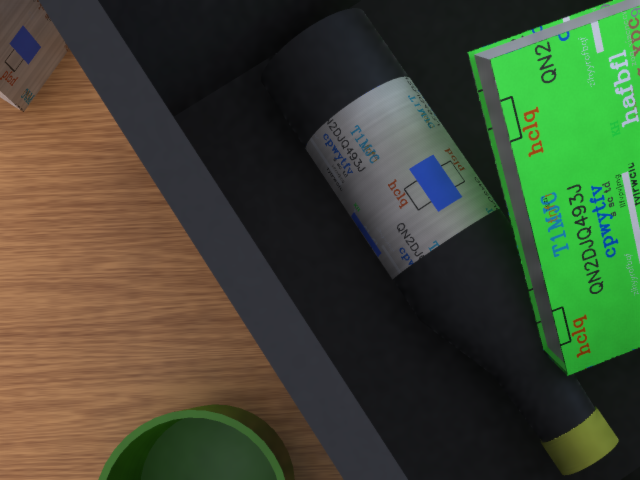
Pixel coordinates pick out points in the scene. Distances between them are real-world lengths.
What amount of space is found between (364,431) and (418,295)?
0.601 feet

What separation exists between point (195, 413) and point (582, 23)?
0.705 ft

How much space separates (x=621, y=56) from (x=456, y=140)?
13.2 centimetres

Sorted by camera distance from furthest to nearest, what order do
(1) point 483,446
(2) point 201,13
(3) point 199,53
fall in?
(1) point 483,446 → (3) point 199,53 → (2) point 201,13

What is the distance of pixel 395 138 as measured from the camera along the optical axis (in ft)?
1.34

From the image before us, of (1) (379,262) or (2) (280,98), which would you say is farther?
(1) (379,262)

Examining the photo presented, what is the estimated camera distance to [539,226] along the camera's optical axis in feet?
1.19

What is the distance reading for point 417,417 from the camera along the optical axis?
1.469 ft

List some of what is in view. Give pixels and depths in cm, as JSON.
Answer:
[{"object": "bottle", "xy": [428, 220], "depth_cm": 40.2}]

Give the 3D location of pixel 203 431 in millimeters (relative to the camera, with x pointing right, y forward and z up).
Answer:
(-57, 446, -93)

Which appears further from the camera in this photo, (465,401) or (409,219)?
(465,401)

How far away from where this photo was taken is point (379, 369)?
0.45 m

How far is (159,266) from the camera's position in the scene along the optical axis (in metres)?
0.46

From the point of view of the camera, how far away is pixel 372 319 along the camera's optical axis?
1.492 ft

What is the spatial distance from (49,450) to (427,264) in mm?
207

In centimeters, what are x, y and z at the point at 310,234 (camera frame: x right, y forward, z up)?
(-0.5, 46.1, 0.3)

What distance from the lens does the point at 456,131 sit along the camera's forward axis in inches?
18.49

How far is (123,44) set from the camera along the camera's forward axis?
0.818 feet
